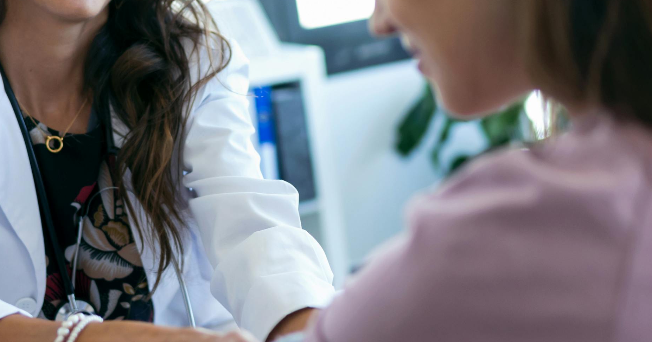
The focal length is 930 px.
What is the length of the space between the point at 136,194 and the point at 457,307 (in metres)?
0.89

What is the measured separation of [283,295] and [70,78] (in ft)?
1.81

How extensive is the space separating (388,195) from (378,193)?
1.6 inches

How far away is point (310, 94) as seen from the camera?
2.55 m

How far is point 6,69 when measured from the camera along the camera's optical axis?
1376mm

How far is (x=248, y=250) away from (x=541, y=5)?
2.31 ft

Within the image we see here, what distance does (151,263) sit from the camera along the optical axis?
1.35 metres

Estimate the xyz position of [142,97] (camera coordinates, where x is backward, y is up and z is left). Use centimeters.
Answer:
(-139, 11, 28)

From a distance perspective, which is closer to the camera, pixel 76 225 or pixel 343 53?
pixel 76 225

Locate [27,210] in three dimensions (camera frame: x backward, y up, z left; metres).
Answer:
(-1.29, -0.06, 0.42)

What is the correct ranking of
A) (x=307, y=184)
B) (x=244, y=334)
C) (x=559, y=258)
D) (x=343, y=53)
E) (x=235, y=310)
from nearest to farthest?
(x=559, y=258) → (x=244, y=334) → (x=235, y=310) → (x=307, y=184) → (x=343, y=53)

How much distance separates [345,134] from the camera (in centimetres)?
320

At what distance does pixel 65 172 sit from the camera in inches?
52.7

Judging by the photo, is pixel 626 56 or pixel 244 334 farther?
pixel 244 334

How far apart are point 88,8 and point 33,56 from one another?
0.12 meters

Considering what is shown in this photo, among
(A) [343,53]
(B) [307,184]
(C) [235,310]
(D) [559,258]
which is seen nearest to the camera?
(D) [559,258]

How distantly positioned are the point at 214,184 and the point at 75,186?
0.21m

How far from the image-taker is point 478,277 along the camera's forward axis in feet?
1.60

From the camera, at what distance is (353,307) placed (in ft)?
1.83

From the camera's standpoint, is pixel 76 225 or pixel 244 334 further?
pixel 76 225

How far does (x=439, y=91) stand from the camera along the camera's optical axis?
27.0 inches

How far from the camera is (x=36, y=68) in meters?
1.40

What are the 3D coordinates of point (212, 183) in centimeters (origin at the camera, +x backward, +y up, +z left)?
(-131, -2, 16)
